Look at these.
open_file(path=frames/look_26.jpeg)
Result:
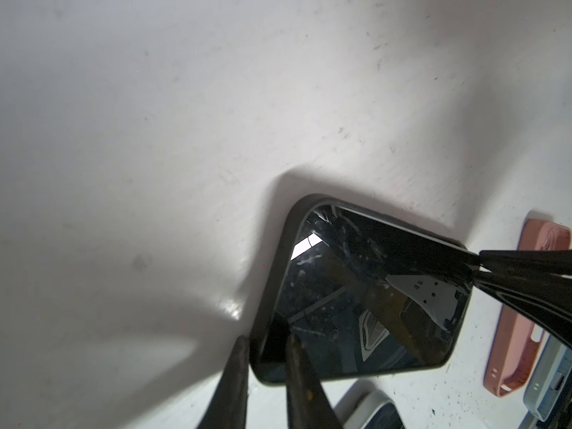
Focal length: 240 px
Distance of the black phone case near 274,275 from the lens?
9.2 cm.

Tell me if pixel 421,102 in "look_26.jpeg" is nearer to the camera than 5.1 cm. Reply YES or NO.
NO.

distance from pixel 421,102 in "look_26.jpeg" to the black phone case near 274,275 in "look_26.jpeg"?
10.2 cm.

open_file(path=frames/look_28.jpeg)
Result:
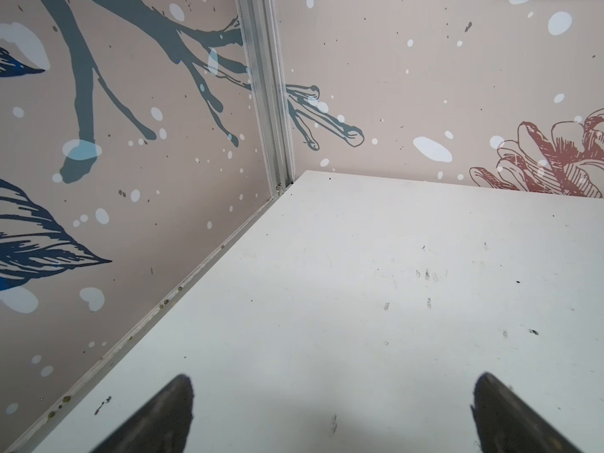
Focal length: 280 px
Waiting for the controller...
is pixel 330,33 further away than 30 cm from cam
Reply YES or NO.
YES.

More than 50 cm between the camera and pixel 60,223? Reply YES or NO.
NO.

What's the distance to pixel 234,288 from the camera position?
30.9 cm.

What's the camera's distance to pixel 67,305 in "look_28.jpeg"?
28.8 cm.

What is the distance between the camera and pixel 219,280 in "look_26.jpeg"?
8.6 cm.

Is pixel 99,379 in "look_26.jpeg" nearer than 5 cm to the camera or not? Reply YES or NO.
NO.

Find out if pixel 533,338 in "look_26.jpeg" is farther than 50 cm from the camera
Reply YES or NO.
NO.

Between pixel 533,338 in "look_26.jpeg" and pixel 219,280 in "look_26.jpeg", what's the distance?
33.4 cm.

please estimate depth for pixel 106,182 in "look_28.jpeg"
30.4 cm.

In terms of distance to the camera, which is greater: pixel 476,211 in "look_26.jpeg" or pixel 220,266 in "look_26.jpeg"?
Pixel 476,211 in "look_26.jpeg".

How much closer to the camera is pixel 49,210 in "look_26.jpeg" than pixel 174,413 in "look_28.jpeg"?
3.3 cm.

